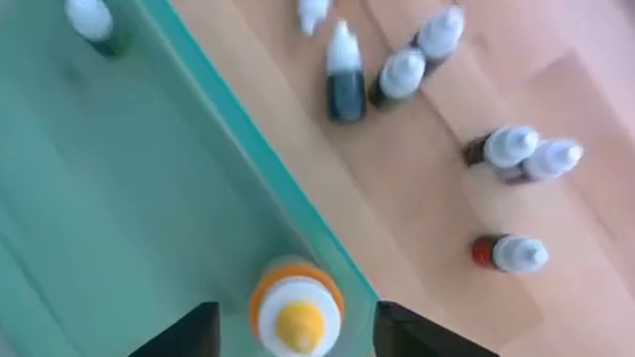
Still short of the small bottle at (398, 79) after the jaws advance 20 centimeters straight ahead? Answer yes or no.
no
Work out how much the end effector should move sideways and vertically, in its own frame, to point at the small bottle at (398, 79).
right: 4.9 centimeters; up: 5.4 centimeters
